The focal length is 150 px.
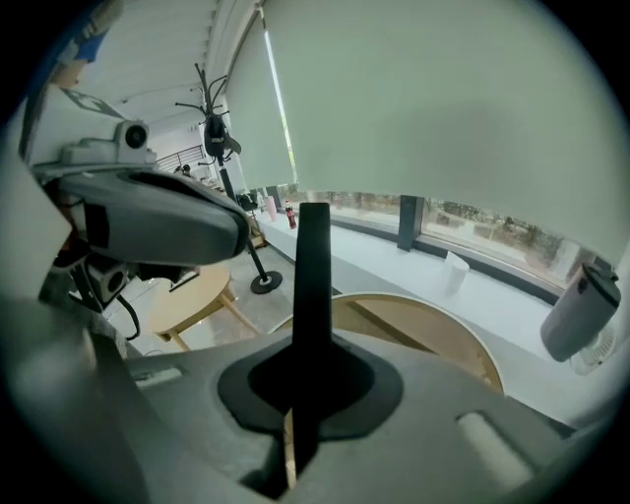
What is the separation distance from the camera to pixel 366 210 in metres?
0.997

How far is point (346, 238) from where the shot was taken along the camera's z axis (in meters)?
0.963

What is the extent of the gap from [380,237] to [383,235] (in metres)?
0.026

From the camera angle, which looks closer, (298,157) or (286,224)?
(298,157)

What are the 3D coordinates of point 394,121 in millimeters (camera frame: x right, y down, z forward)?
(307, -526, 445)

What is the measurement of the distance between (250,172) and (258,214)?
66.1 cm

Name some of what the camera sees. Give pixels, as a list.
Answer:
- round wooden table [433, 331]

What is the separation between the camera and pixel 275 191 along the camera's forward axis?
1.777m

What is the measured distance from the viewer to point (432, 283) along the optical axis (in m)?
0.517

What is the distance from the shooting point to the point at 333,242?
95.4 centimetres

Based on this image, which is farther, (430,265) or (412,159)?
(430,265)

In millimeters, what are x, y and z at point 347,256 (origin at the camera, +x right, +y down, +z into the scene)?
(162, 25, 793)

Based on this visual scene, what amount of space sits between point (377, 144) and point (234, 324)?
1.478 meters

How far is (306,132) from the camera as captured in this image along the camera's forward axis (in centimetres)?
82.1

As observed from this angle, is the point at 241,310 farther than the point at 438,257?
Yes

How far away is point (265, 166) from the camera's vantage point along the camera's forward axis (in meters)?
1.495

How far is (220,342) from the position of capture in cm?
88.8

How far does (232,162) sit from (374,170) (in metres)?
2.645
